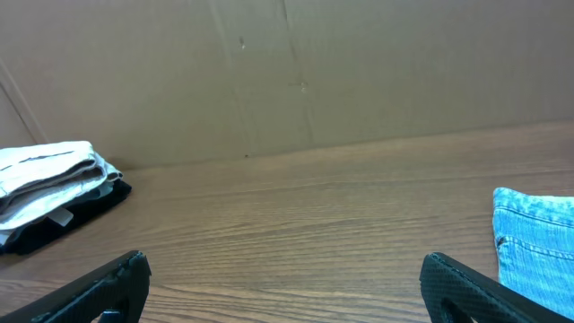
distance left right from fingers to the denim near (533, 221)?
26.8 cm right or so.
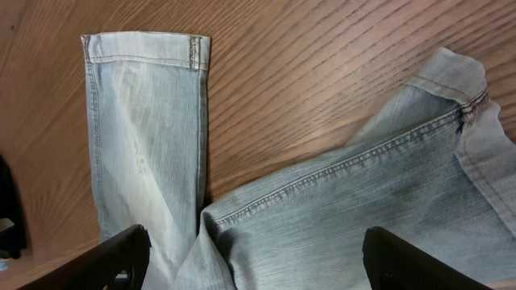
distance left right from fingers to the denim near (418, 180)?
12.9 cm right or so.
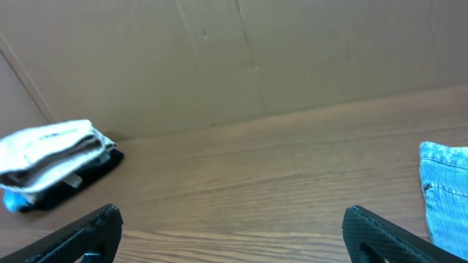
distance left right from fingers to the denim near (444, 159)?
28.5 cm right or so.
